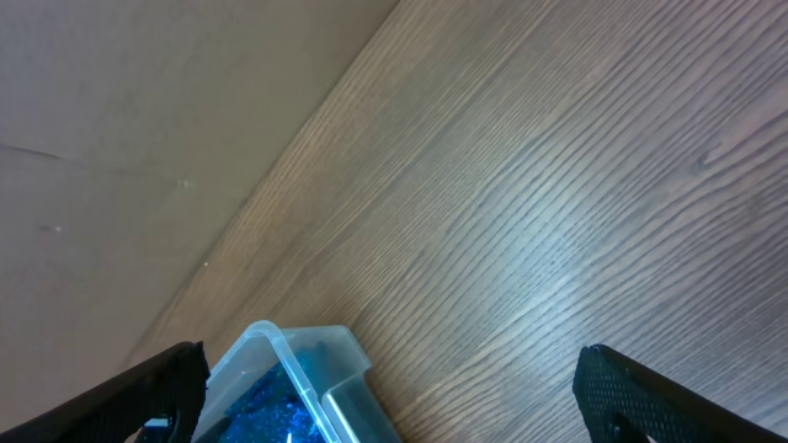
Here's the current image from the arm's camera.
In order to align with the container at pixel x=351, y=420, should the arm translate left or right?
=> Left
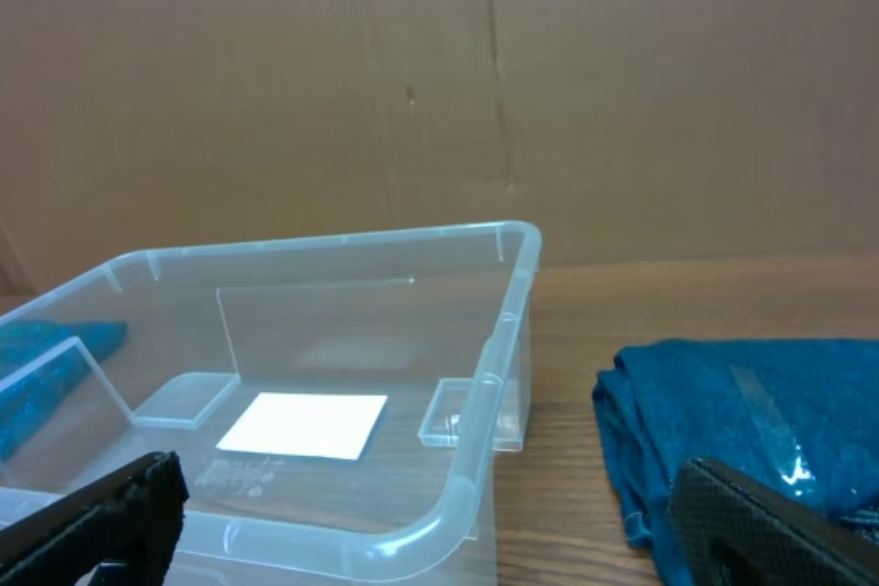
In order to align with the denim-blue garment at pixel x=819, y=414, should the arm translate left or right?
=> Right
